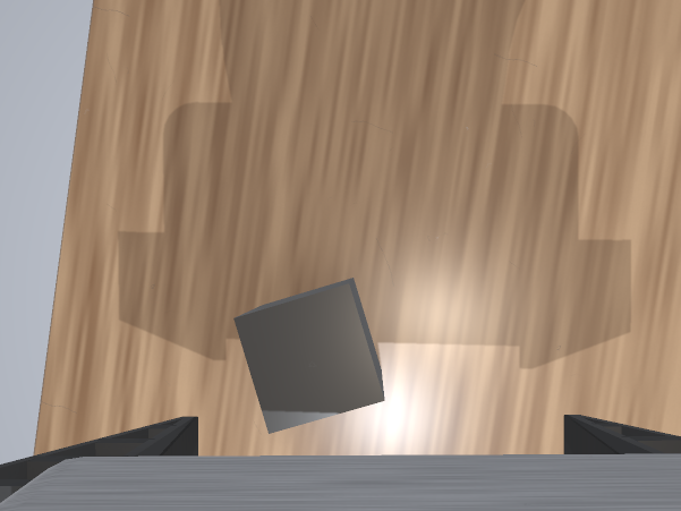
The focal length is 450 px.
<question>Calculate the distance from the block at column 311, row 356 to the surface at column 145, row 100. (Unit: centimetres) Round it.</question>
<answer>13 cm</answer>
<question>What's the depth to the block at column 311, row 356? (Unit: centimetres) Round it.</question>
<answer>15 cm</answer>
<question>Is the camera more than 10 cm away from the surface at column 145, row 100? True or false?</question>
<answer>True</answer>
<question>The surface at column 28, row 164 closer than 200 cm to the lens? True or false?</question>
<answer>True</answer>
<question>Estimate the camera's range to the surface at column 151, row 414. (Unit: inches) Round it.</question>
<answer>8 in</answer>
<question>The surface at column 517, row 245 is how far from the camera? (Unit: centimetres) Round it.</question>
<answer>18 cm</answer>
